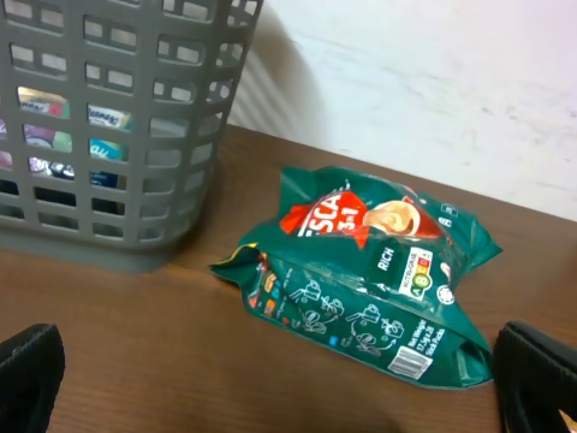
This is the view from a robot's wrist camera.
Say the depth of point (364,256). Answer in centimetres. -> 28.8
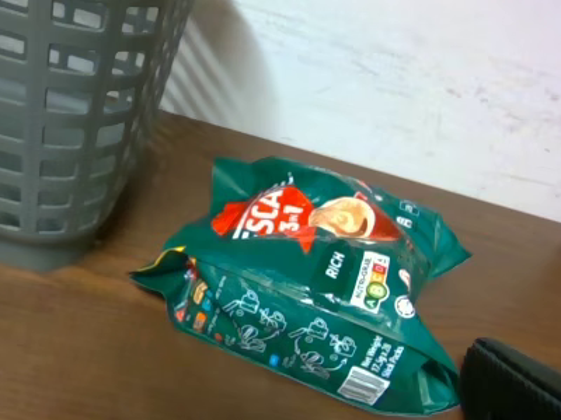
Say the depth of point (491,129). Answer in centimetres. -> 64.6
